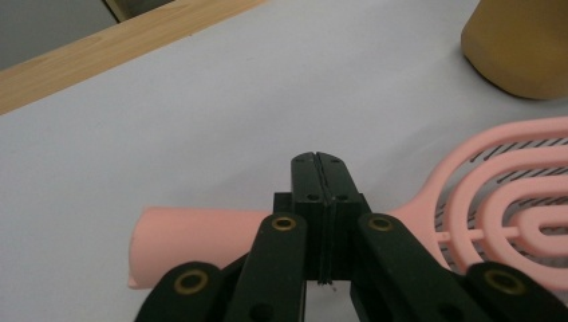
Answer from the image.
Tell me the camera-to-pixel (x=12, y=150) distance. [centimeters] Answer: 18.2 cm
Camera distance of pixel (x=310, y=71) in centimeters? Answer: 18.3 cm
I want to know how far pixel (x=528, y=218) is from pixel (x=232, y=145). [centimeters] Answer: 12.9 cm
